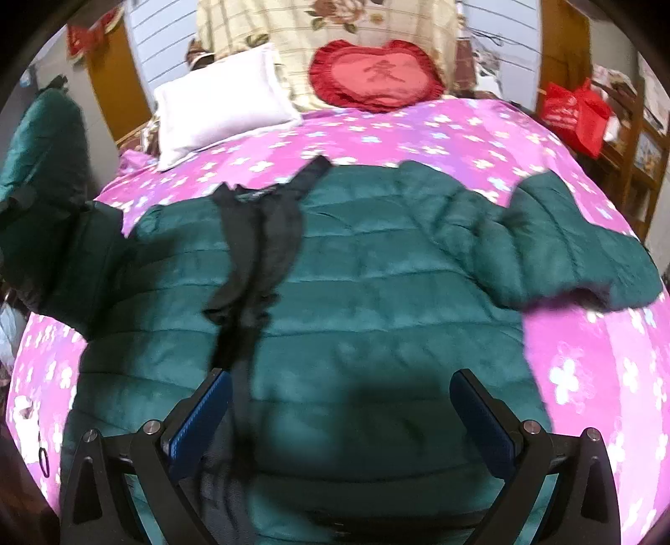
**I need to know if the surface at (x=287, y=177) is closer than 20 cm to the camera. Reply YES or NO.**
NO.

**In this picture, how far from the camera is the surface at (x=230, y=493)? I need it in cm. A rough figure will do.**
That's 11 cm.

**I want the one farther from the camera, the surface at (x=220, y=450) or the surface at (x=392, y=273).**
The surface at (x=392, y=273) is the farther one.

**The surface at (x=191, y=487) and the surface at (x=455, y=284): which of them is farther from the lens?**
It's the surface at (x=455, y=284).

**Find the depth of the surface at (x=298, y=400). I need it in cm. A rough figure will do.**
About 15 cm.

